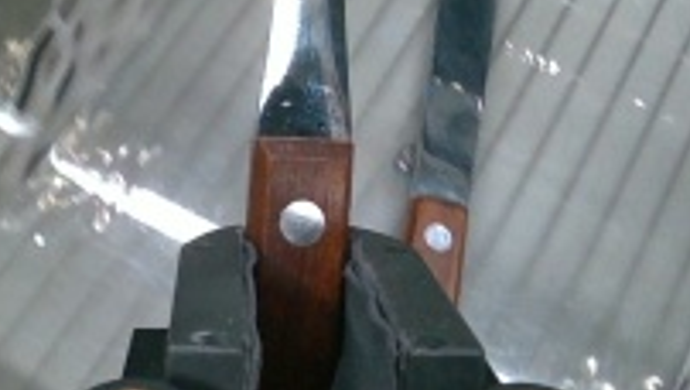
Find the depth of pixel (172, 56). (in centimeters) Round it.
Its depth is about 19 cm.
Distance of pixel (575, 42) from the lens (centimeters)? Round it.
20 cm.
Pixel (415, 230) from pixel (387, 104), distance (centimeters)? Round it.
Approximately 4 cm.
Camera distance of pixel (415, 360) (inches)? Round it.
Looks like 3 in.
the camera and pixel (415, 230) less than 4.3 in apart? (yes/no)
No.
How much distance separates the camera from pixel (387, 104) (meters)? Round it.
I'd estimate 0.19 m.
